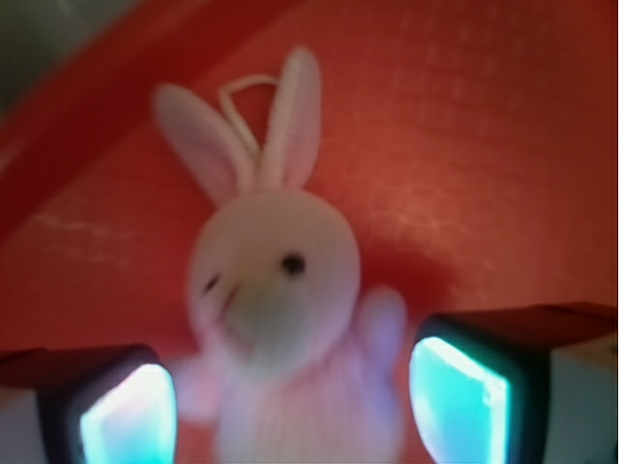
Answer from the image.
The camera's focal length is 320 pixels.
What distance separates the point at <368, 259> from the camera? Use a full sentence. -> Judging by eye, the point at <368, 259> is 83 millimetres from the camera.
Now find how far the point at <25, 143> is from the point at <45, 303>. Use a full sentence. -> The point at <45, 303> and the point at <25, 143> are 44 millimetres apart.
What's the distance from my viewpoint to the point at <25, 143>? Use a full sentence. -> In this image, the depth of the point at <25, 143> is roughly 74 millimetres.
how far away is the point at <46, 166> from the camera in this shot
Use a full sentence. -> From the viewpoint of this photo, the point at <46, 166> is 80 millimetres away.
